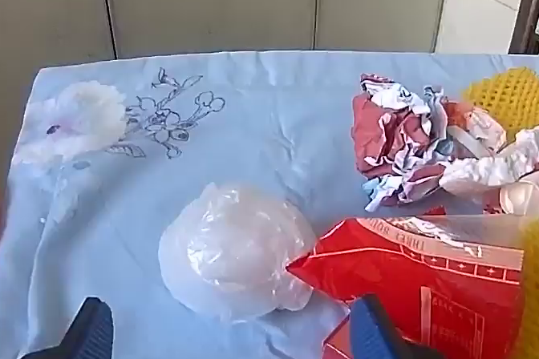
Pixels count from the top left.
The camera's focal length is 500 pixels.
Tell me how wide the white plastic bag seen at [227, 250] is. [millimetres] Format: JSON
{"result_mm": 57}
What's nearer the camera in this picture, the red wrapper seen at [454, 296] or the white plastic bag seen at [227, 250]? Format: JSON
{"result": "red wrapper"}
